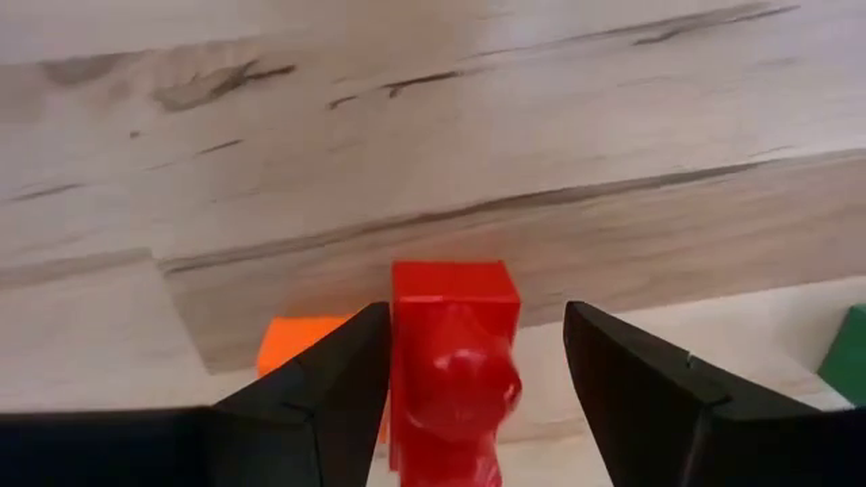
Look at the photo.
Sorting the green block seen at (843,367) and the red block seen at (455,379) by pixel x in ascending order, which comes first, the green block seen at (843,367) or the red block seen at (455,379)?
the red block

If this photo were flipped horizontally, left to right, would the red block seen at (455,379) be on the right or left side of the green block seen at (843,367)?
right

